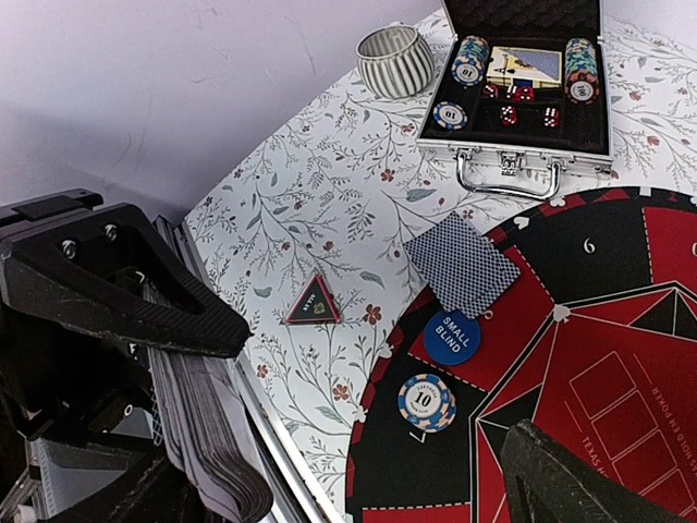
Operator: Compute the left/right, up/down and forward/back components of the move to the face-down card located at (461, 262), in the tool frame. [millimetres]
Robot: 99mm to the right, 52mm down, 228mm forward
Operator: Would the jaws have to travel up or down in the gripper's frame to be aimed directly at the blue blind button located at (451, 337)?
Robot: down
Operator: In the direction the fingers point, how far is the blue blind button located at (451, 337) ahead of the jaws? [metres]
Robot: 0.176m
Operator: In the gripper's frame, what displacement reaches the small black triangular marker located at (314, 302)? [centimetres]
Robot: 3.6cm to the left, 10.8cm down, 25.2cm forward
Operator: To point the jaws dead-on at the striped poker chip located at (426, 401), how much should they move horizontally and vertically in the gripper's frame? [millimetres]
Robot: 57mm to the right, 121mm down
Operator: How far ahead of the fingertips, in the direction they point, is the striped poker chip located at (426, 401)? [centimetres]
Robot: 12.9cm
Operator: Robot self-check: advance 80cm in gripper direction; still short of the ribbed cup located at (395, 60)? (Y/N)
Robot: N
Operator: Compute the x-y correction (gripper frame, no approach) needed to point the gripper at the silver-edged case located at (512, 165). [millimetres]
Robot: 154mm to the right, 31mm up
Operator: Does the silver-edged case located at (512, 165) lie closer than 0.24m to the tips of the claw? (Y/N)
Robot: N
